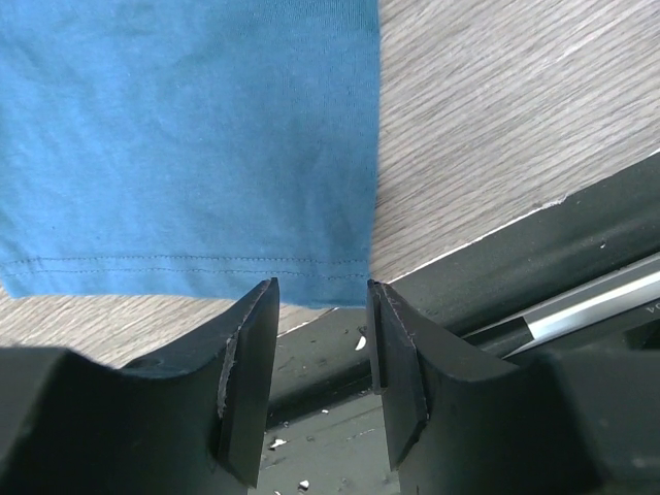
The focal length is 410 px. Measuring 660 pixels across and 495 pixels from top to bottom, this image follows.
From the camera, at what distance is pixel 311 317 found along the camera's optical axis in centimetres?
17.9

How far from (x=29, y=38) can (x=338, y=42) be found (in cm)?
12.5

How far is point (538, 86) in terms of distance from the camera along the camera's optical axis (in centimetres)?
13.8

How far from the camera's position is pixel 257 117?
156 mm

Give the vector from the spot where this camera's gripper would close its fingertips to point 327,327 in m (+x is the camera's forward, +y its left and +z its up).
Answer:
(0.048, -0.001, -0.021)

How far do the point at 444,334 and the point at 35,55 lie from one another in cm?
18.9

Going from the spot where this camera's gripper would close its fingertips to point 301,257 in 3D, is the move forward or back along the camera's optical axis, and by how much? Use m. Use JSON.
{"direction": "forward", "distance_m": 0.022}

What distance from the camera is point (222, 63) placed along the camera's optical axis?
0.152 m

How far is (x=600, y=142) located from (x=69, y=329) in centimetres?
24.8

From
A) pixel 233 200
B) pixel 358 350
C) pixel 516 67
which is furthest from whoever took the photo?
pixel 358 350

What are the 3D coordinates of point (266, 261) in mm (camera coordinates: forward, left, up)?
(174, 28, -6)

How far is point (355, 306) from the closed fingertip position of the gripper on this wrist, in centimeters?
3.0

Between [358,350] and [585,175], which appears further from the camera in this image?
[358,350]

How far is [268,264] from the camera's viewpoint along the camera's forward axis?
174mm

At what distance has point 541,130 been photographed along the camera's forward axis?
142mm

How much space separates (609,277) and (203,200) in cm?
17.2

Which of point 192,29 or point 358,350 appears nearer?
point 192,29

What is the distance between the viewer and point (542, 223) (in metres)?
0.167

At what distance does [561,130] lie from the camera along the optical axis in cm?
14.1

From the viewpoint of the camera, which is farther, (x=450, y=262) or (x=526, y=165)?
(x=450, y=262)

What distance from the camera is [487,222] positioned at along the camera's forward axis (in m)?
0.155

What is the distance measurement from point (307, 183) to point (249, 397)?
8.9 centimetres

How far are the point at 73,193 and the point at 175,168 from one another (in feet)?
0.172

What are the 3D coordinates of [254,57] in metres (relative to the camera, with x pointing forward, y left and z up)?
(0.149, 0.029, 0.071)

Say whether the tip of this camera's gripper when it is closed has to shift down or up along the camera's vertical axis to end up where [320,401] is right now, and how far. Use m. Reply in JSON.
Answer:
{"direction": "down", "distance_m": 0.059}

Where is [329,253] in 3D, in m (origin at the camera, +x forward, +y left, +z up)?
(0.168, 0.001, -0.003)

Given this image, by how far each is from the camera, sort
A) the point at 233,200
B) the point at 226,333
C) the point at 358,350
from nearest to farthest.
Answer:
1. the point at 226,333
2. the point at 233,200
3. the point at 358,350
